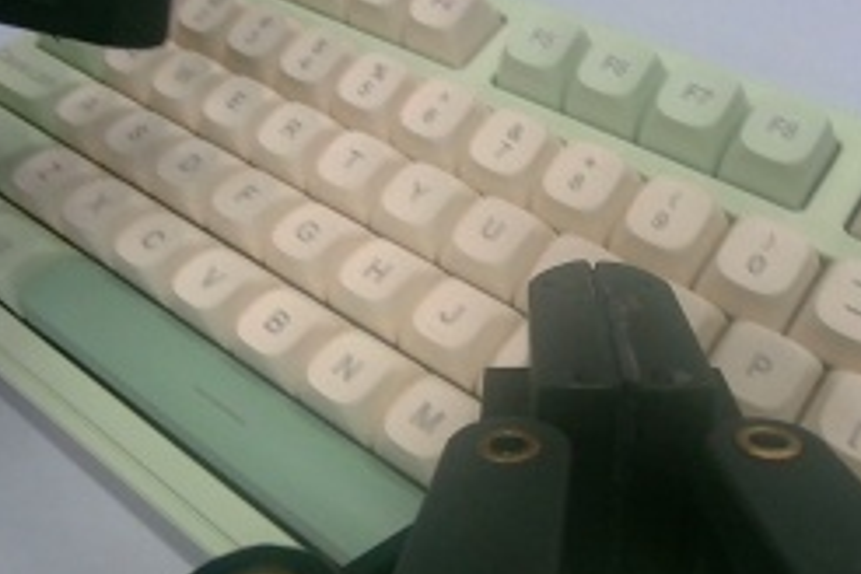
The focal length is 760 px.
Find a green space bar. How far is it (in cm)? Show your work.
Location: (309, 477)
Endpoints: (184, 447), (242, 369)
Span in the image = √((242 - 184)² + (447 - 369)²) = 97 px
Actual span ≈ 1.7 cm
Distance = focal length × actual span / span in the image = 760 × 1.7 / 97 = 13.3 cm
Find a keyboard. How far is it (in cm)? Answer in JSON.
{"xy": [225, 225], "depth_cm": 16.0}
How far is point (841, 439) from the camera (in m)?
0.121
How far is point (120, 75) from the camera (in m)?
0.188
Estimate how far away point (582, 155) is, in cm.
15.2
